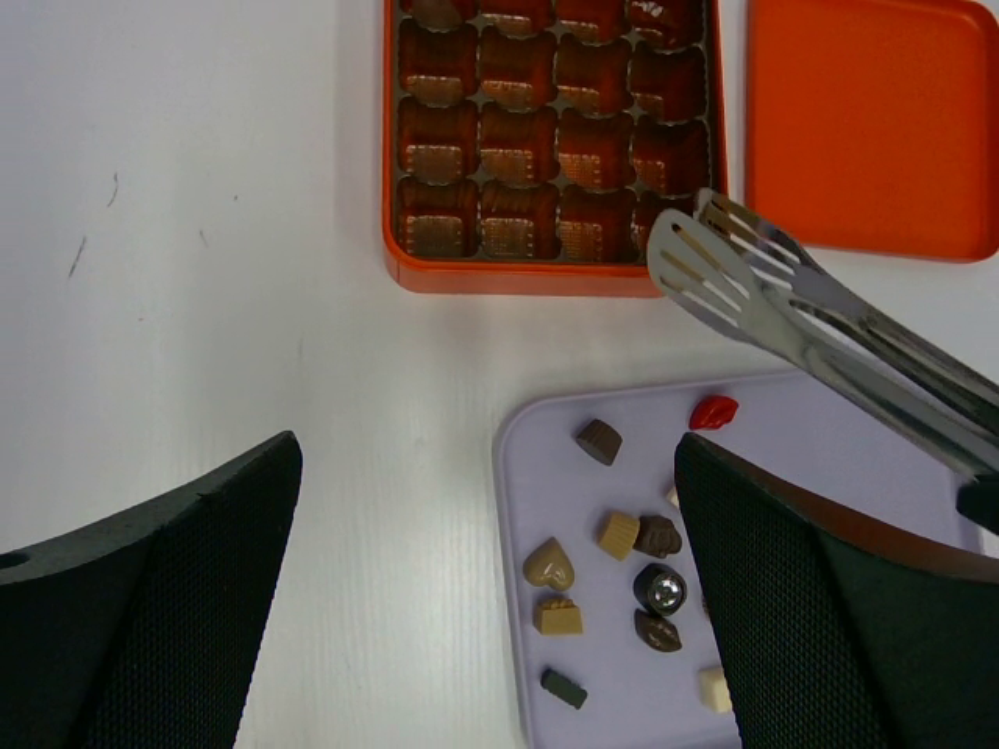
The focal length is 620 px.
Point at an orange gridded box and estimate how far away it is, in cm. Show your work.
Position in the image: (550, 124)
Edges: (384, 148), (723, 148)
Apparent size = 723 − 384 = 339 px
Real size ≈ 18.4 cm
Depth = focal length × real size / apparent size = 620 × 18.4 / 339 = 33.7 cm
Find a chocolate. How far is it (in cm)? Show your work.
Position in the image: (657, 632)
Edges: (635, 625), (680, 642)
Apparent size = √((680 − 635)² + (642 − 625)²) = 48 px
Real size ≈ 2.8 cm
Depth = focal length × real size / apparent size = 620 × 2.8 / 48 = 36.2 cm
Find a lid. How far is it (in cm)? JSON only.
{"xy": [871, 94], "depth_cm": 41.5}
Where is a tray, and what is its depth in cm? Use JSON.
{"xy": [796, 428], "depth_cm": 38.6}
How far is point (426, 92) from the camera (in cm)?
35.8
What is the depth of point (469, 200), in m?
0.352
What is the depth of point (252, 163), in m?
0.347
